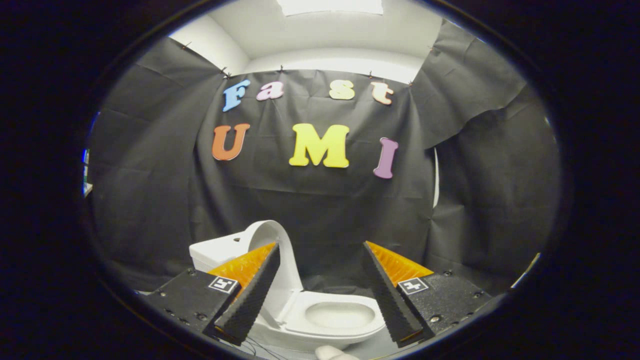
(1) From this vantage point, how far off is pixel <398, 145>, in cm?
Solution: About 108.0 cm.
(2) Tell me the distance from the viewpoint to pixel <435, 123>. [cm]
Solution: About 80.8 cm.
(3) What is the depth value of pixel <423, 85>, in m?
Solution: About 0.831 m.
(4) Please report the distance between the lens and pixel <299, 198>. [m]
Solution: About 1.078 m.
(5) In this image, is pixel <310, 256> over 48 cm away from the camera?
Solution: Yes.
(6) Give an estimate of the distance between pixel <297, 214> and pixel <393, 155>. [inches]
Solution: About 33.1 in.
